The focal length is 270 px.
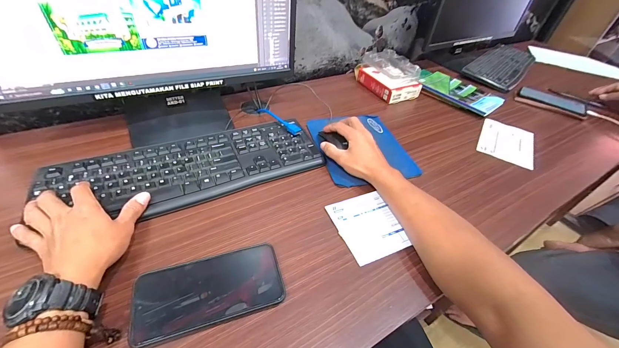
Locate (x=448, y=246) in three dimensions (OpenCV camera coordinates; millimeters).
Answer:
(169, 88, 327)

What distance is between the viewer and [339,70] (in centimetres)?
83.9

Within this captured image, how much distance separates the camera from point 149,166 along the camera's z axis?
1.423ft

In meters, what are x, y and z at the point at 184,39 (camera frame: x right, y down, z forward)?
(-0.217, -0.234, 0.467)

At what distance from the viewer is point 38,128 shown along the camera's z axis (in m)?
0.53

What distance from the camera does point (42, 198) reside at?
0.33 m

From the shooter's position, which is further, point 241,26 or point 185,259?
point 241,26

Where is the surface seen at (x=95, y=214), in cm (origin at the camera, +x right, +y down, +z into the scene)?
(-25.5, 4.8, 32.0)

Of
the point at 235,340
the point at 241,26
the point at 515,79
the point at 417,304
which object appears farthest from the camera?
the point at 515,79

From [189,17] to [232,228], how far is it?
1.176 ft

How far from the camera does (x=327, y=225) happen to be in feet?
1.32

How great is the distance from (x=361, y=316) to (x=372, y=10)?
2.538 feet

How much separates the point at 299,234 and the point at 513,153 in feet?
1.71

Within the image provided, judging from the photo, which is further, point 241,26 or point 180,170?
point 241,26

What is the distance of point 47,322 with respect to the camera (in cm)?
22.5

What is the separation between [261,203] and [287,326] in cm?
17.6

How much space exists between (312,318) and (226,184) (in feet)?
0.77

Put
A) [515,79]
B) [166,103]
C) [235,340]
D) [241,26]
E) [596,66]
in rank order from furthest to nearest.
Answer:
[596,66] > [515,79] > [166,103] > [241,26] > [235,340]

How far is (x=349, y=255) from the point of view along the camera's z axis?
0.37 m

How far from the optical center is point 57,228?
0.30m

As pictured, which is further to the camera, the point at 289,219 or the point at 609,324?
the point at 609,324

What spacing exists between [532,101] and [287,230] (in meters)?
0.85

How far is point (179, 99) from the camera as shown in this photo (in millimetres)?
563
